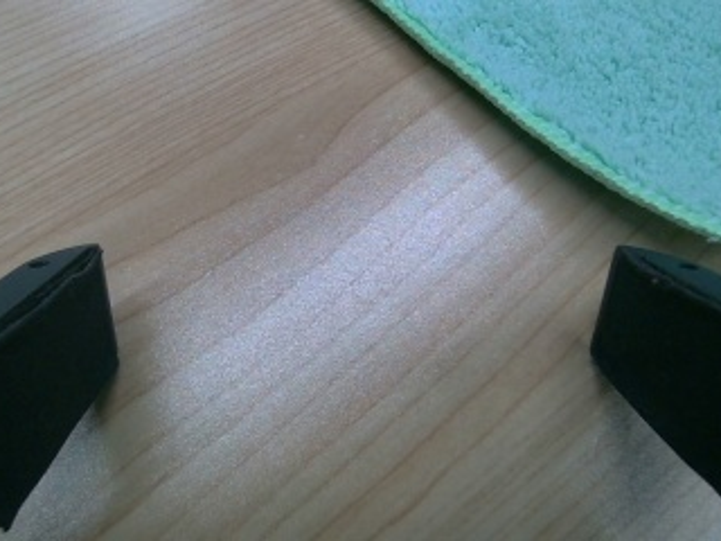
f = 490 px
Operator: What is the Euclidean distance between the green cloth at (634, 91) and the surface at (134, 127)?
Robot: 0.122 metres
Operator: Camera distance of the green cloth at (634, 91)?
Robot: 0.124 metres
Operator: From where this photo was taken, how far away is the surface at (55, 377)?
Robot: 0.066 metres
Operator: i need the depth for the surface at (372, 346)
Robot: 0.098 metres
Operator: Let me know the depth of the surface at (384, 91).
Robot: 0.123 metres
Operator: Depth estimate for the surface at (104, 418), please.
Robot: 0.088 metres
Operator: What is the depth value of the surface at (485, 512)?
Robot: 0.088 metres
